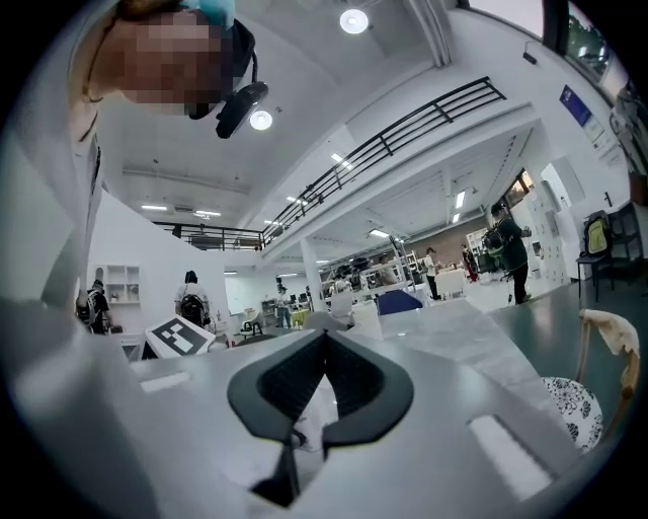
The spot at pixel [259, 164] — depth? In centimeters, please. 478.6 cm
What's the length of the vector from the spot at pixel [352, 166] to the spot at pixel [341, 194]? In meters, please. 0.965 m
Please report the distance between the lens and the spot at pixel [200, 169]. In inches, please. 164.4 in
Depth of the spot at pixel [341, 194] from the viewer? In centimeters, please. 293.7 cm
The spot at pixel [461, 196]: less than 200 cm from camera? no
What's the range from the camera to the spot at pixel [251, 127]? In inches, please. 134.8 in
